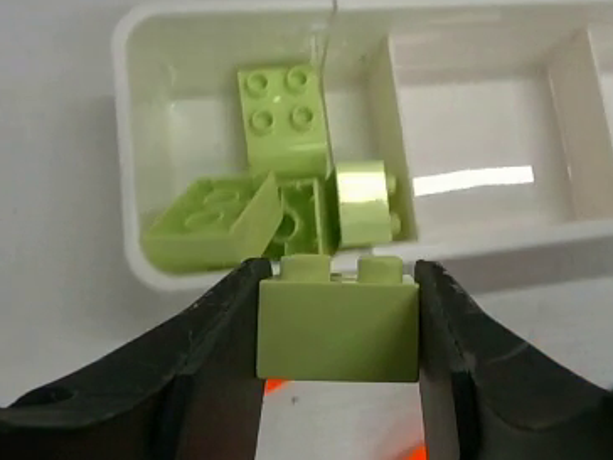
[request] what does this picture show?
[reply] a dark two-fingered gripper holds a green toy block near a white divided tray with more green blocks in one compartment.
[request] How far into the scene is the spot at pixel (150, 46), counting from the camera in inches? Digits only.
[reply] 9.4
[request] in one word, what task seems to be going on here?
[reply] sorting
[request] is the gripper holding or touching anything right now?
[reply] it's holding a light green toy block between its fingers.
[request] The spot at pixel (568, 81) is how far from the camera in inches? Digits only.
[reply] 11.0
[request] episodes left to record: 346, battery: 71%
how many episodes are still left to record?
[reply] 346 episodes
